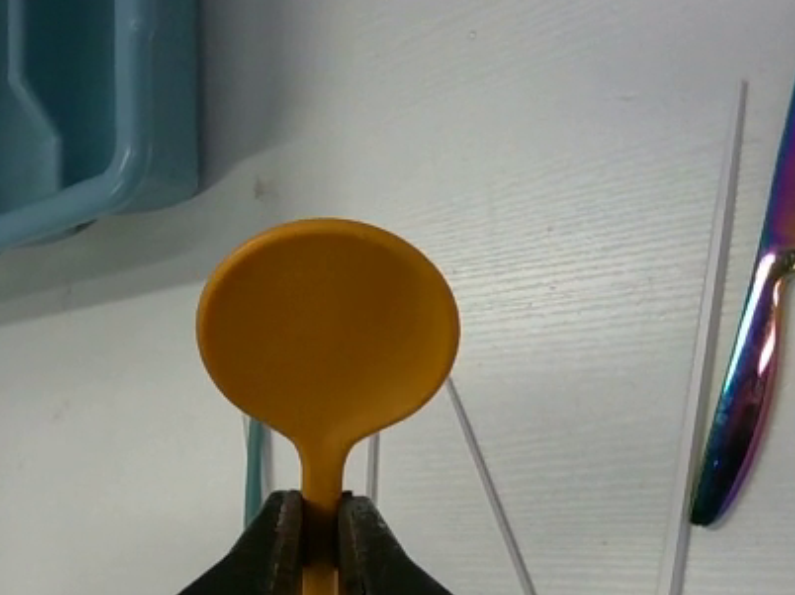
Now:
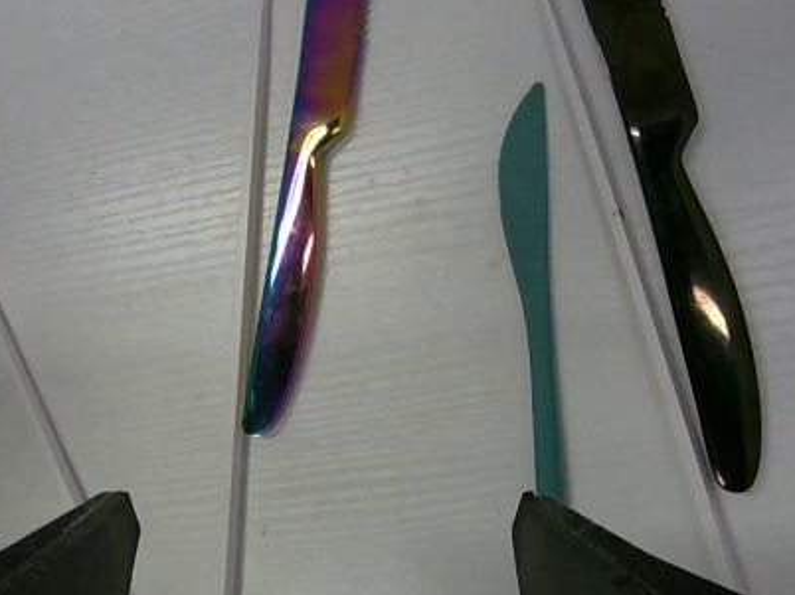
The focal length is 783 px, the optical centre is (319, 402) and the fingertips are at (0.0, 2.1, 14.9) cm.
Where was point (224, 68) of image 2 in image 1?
[687, 203]
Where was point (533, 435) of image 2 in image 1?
out of view
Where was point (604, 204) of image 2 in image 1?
out of view
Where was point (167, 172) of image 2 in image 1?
[623, 290]
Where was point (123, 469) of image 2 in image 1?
[560, 542]
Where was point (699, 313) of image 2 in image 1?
out of view
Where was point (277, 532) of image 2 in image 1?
out of view
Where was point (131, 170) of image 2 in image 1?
[588, 287]
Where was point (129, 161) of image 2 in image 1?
[587, 279]
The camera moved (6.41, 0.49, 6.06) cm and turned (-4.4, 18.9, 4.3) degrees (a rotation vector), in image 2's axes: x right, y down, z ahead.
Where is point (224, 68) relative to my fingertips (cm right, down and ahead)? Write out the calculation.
In image 1: (687, 203)
Lens distortion: small
Without the rotation = (687, 203) rotated by (4.4, -18.9, -4.3) degrees = (393, 142)
Disparity in x = 393 - 224 = 169 px
Pixels from centre = 393 - 319 = 74 px
Depth = (focal length * move right - pixels from centre * move ahead) / disparity = (783 * 6.41 - 74 * 6.06) / 169 = (5019.03 - 448.44) / 169 = 4570.59 / 169 = 27.0 cm
Right of the camera = (x - centre x) * depth / focal length = (224 - 319) * 27.0 / 783 = -3.3 cm
Down from the camera = (y - centre y) * depth / focal length = (68 - 402) * 27.0 / 783 = -11.5 cm
From the fingertips = (right, down, depth) - fingertips = (-3.3, -11.5, 27.0) - (0.0, 2.1, 14.9) = (-3.3, -13.6, 12.1) cm
Between the fingers? no
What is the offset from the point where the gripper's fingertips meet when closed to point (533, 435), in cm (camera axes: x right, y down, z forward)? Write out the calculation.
In image 1: out of view, so can't triangulate
Depth: about 23.5 cm
Right of the camera = (x - centre x) * depth / focal length = (533 - 319) * 23.5 / 783 = 6.4 cm
Down from the camera = (y - centre y) * depth / focal length = (435 - 402) * 23.5 / 783 = 1.0 cm
From the fingertips = (right, down, depth) - fingertips = (6.4, 1.0, 23.5) - (0.0, 2.1, 14.9) = (6.4, -1.1, 8.6) cm
Between the fingers? no
